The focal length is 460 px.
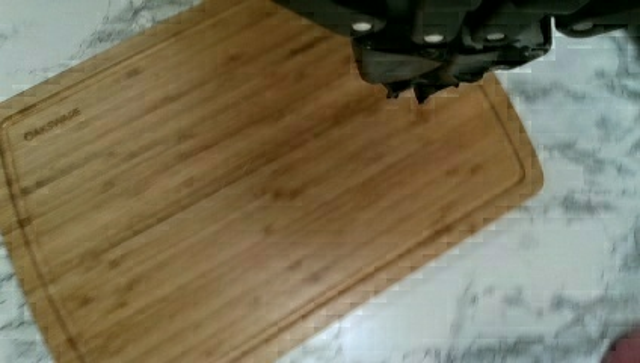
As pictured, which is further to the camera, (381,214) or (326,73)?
(326,73)

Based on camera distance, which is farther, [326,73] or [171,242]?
[326,73]

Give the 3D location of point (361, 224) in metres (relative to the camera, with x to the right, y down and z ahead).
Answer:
(0.028, 0.039, 0.381)

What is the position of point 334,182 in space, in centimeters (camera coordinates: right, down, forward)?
(0.6, 0.5, 38.9)

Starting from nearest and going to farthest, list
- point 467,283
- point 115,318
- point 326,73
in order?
point 115,318, point 467,283, point 326,73

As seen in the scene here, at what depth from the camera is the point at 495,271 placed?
38.7 centimetres

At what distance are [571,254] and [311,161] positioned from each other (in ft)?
0.77

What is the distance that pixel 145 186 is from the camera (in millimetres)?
382

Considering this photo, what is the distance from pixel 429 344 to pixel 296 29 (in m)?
0.29

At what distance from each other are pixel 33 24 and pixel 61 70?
56 mm

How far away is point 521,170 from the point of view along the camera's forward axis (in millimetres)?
401

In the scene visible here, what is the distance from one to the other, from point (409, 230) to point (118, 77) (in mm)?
281

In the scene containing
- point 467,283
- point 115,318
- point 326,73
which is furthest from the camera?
point 326,73

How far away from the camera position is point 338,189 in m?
0.39

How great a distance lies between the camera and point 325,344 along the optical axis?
36.3cm

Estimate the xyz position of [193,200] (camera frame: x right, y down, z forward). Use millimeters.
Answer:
(-109, 19, 380)

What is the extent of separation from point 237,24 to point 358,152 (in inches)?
6.29

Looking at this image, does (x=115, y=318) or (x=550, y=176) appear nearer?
(x=115, y=318)

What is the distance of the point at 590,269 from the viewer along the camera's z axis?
394mm

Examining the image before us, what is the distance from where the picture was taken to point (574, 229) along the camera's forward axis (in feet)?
1.32

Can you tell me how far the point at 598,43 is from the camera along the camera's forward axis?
1.480ft

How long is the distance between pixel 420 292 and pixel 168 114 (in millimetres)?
258

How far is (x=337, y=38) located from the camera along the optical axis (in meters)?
0.42
